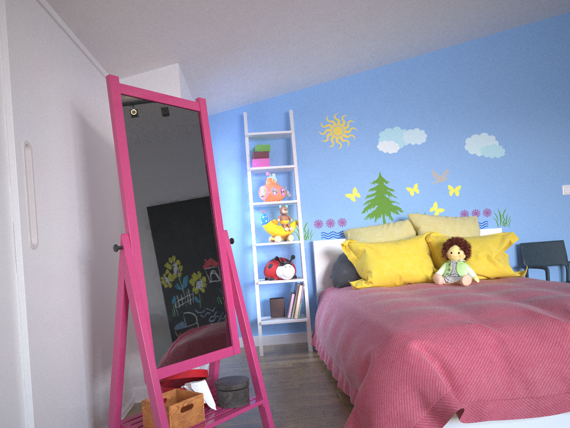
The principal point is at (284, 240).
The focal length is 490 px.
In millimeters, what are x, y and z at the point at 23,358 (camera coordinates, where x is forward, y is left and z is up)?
(1504, 798, -358)

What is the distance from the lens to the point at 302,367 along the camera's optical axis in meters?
3.19

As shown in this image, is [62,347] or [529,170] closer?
[62,347]

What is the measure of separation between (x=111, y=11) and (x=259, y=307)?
87.5 inches

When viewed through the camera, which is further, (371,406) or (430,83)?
(430,83)

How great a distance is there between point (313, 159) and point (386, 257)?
111 centimetres

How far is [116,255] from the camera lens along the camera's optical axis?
2.54 m

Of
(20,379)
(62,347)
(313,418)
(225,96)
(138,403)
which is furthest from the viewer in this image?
(225,96)

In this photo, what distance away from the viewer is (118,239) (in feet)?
8.56

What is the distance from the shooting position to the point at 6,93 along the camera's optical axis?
1.50 meters

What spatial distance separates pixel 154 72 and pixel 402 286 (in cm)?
202

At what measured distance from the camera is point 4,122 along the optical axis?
1.49m

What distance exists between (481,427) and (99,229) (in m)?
1.83

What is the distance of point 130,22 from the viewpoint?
84.1 inches

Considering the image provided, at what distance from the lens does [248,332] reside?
2.13 m

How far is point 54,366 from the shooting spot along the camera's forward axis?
1.69 metres

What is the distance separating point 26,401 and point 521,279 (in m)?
2.90

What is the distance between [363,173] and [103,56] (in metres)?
2.26

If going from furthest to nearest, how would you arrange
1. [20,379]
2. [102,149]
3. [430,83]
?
[430,83] → [102,149] → [20,379]

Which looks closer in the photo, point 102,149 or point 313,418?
point 313,418

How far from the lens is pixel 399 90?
404cm

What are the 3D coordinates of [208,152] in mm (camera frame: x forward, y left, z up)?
(2175, 338, 391)

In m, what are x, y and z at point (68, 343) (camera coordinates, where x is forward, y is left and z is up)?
(1.82, 0.80, -0.38)
